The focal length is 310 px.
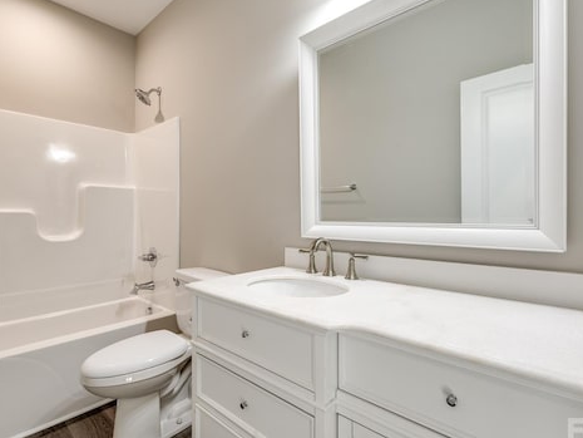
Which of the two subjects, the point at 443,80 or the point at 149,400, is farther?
the point at 149,400

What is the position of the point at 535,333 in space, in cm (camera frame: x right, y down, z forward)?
(51, 24, 64)

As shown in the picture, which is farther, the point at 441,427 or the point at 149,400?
the point at 149,400

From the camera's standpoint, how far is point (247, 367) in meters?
0.94

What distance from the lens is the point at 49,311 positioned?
2202mm

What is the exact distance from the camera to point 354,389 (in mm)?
740

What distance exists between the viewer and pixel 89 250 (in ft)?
7.90

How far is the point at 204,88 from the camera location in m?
2.03

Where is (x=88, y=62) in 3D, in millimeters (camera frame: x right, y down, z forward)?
(-1608, -1239, 2526)

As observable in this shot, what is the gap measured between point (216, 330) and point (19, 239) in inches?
74.0

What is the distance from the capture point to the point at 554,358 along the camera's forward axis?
0.52 m

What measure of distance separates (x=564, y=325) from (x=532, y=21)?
814 millimetres

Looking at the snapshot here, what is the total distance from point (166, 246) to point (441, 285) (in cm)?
198

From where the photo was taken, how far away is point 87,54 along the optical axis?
2517 millimetres

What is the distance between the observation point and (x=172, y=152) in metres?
2.30

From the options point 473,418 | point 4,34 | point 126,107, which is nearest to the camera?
point 473,418

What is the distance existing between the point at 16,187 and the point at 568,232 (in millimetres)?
2909

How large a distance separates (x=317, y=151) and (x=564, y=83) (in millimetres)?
848

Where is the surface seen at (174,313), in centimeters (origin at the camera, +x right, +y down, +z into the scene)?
(-80, 65, 214)

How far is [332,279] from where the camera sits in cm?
121

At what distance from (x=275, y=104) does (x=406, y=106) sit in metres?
0.68

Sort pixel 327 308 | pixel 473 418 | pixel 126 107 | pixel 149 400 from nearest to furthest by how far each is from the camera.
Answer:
pixel 473 418 < pixel 327 308 < pixel 149 400 < pixel 126 107

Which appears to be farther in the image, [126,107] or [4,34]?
[126,107]
